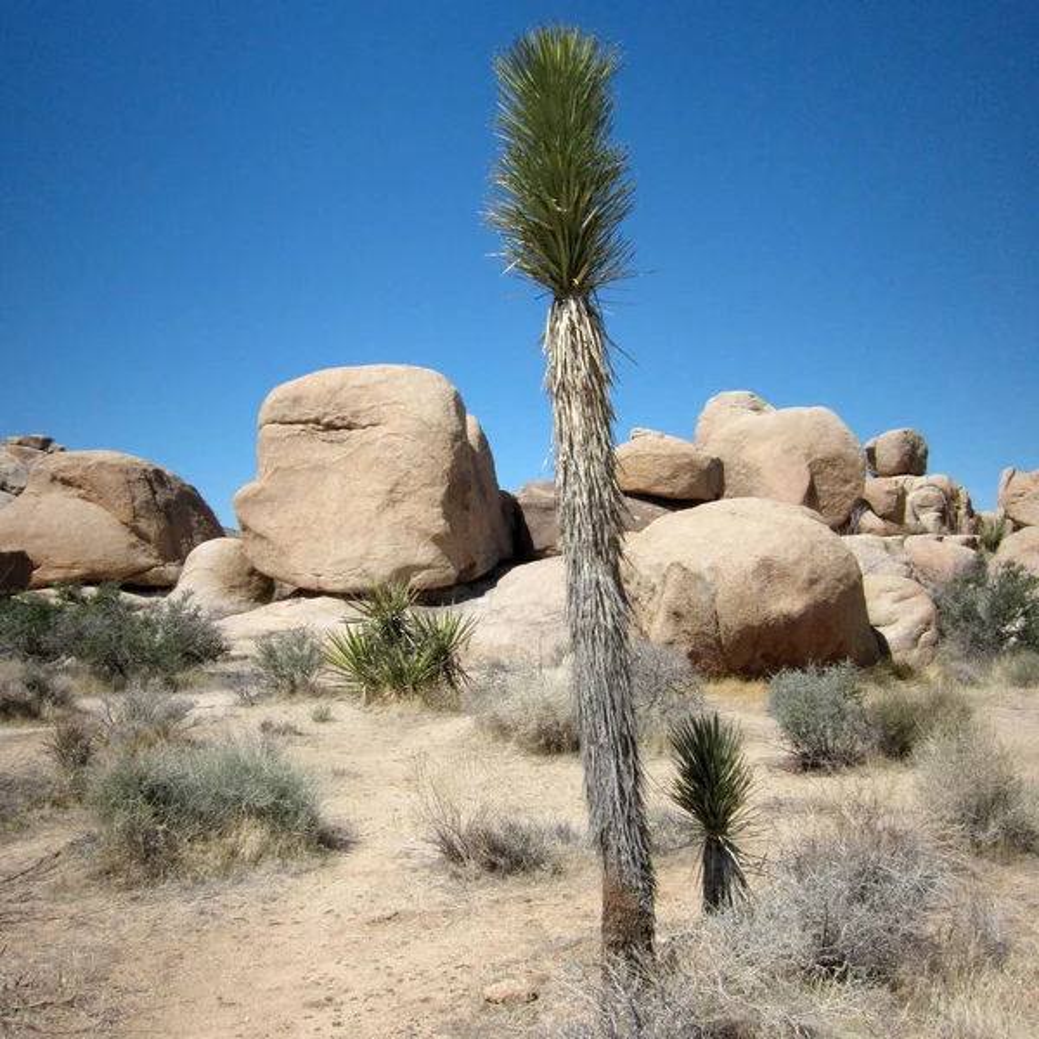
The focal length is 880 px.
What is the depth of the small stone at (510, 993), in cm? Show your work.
Endpoints: (483, 992), (538, 991)
True size ≈ 27.8 cm
Apparent size = √((538 − 483)² + (992 − 991)²) = 55 px
Distance = focal length × true size ÷ apparent size = 880 × 27.8 ÷ 55 = 444.8 cm
